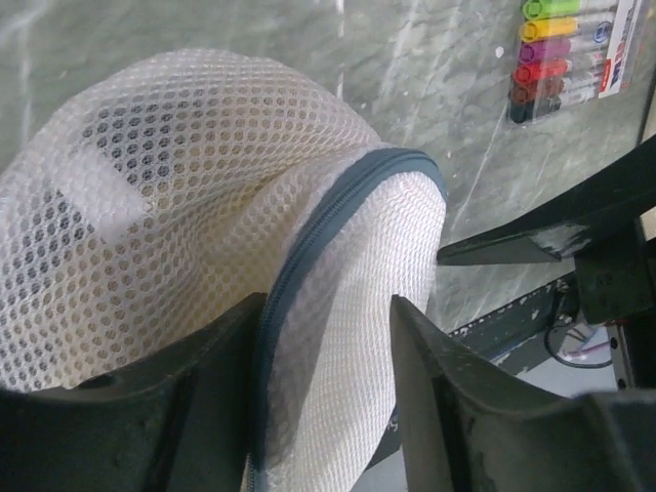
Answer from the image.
how far left or right do the fingers have to go to be in line with the bag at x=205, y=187
Reply in plain English.
The side-to-side move that centers the gripper on the bag is 4.1 cm to the left.
How far forward must the end effector still travel before its fingertips draw even with the bag? Reply in plain English.
Depth-wise, along the approach, the bag lies in front of the fingers by 2.7 cm.
